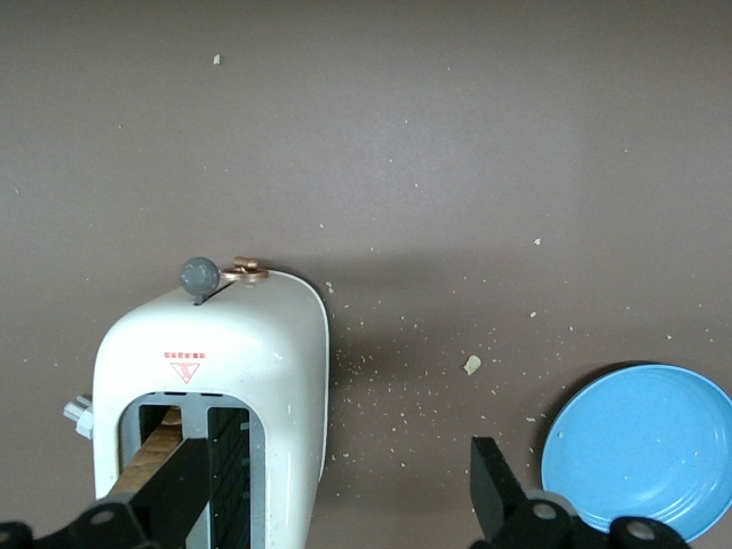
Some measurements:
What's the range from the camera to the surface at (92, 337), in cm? About 42.2 cm from the camera.
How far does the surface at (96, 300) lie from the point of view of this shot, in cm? Depth: 41.6 cm.
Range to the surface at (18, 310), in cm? I'd say 41.6 cm.
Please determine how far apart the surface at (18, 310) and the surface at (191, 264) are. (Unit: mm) Somewhere around 272 mm.
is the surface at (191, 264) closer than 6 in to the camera No
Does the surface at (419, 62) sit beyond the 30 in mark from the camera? No
